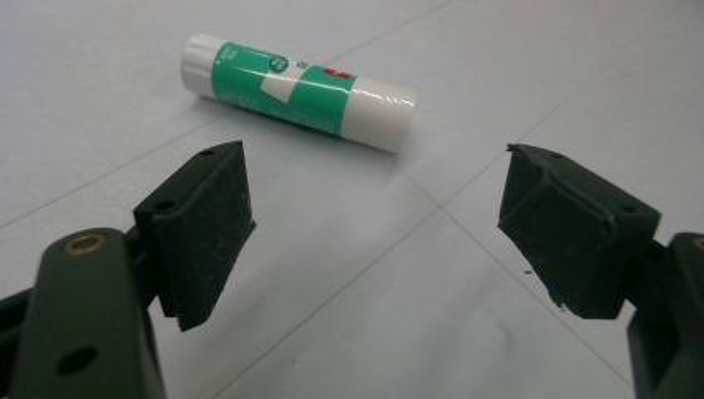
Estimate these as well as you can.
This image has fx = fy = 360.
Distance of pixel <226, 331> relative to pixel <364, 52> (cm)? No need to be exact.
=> 15 cm
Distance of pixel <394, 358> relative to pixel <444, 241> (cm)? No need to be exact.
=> 5 cm
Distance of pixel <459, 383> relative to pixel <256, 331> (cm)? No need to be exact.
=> 7 cm
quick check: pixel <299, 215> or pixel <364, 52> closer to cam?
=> Pixel <299, 215>
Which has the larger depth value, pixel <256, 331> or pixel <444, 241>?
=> Pixel <444, 241>
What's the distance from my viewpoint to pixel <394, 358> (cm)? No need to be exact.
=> 12 cm
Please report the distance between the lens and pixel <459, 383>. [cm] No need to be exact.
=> 11 cm
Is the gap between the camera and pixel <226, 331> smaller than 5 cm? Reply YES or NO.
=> NO
